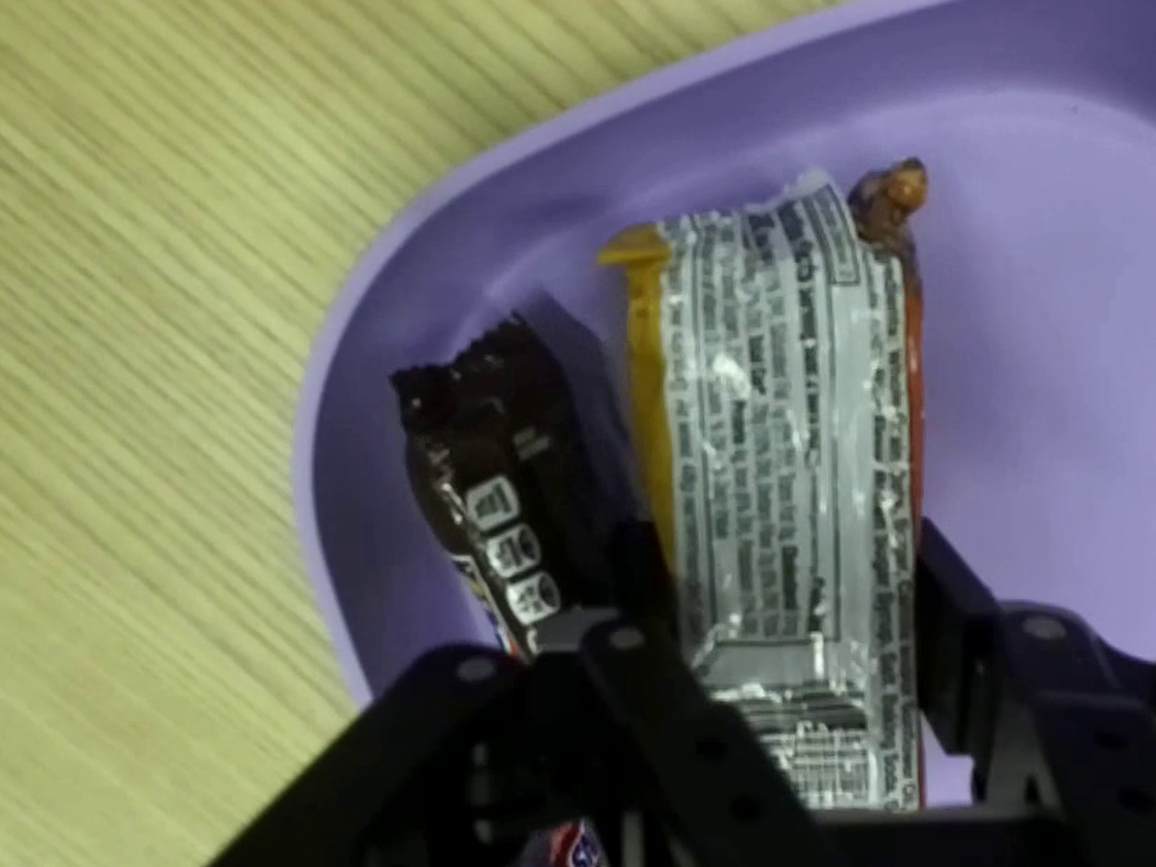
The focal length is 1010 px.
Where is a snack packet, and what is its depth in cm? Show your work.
Position in the image: (770, 332)
Endpoints: (643, 483), (917, 485)
Apparent span = √((917 − 643)² + (485 − 483)²) = 274 px
Actual span ≈ 3.9 cm
Depth = focal length × actual span ÷ apparent span = 1010 × 3.9 ÷ 274 = 14.4 cm
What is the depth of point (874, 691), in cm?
14.7
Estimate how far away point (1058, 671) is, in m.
0.11
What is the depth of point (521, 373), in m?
0.16
